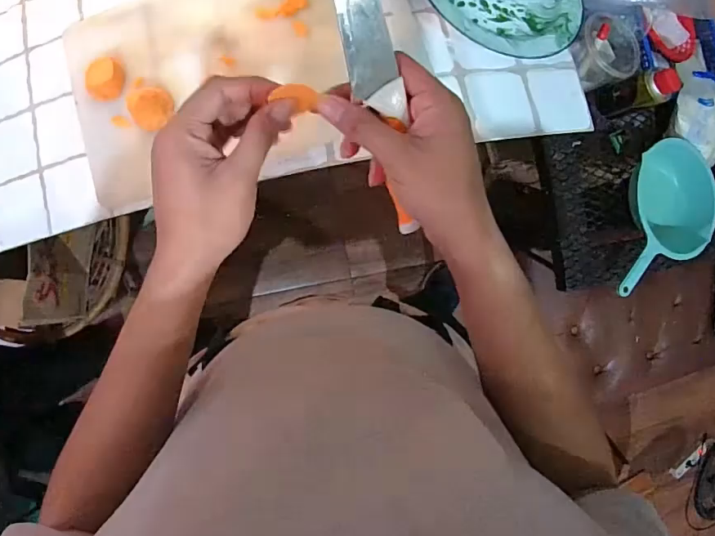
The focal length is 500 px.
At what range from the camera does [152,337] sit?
0.306 metres

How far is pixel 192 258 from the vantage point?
0.999 ft

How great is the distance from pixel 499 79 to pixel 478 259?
0.319m

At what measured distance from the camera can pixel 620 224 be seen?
73.5 centimetres

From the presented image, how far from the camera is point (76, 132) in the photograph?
48.7cm

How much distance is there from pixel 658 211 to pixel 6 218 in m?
0.898

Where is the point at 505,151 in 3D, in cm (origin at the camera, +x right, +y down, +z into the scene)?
(40.1, -31.1, 127.6)

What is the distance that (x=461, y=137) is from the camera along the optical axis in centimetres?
30.8

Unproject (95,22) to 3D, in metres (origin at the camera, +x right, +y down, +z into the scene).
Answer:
(-0.290, -0.303, 0.485)

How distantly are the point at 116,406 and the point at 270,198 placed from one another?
1238mm

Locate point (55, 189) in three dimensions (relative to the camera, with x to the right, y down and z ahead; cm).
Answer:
(-33.6, -9.8, 49.0)

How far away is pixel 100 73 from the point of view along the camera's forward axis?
1.533 ft

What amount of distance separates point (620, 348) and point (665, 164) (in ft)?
1.846

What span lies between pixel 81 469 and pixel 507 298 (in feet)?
1.056

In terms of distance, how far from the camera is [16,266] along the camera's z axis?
707 millimetres

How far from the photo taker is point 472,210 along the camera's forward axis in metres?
0.311

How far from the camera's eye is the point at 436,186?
0.307m

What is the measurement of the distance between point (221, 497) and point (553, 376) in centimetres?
24.0
